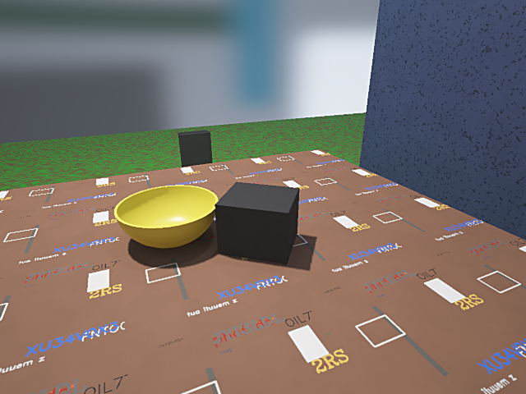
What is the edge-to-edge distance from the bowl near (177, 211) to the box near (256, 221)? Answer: ~13 mm.
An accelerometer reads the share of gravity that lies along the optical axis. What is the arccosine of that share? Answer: ~66 deg.
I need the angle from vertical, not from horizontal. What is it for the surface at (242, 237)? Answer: ~0 deg.
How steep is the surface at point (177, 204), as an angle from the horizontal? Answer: ~56 deg.
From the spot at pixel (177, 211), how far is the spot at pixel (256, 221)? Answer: ~174 mm.
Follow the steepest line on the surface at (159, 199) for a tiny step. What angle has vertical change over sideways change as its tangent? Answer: ~67 deg.
